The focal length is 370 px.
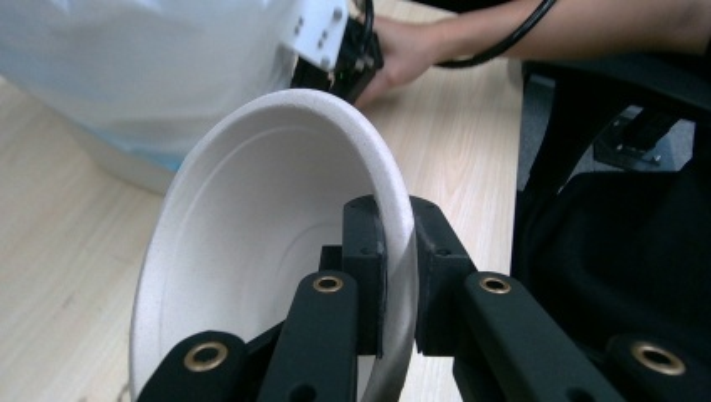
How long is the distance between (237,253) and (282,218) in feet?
0.10

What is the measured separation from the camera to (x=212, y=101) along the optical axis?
222mm

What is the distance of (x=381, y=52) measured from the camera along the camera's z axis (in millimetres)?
360

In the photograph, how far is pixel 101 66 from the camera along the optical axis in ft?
0.59

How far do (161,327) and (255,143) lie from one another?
9.4 cm

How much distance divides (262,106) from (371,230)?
3.66 inches

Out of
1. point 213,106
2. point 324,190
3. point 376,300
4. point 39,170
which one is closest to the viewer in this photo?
point 376,300

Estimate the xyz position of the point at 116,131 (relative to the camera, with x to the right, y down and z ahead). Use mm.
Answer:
(-159, -47, 241)

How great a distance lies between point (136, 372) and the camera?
5.89 inches

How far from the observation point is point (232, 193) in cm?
18.0

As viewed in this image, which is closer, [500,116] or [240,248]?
[240,248]

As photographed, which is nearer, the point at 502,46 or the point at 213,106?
the point at 213,106

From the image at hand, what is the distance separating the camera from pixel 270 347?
0.07 metres

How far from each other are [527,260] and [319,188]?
32.0 centimetres

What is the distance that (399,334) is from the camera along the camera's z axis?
0.08m

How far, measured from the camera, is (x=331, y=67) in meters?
0.26

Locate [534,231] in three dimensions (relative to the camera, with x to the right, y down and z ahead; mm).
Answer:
(220, 38, 447)

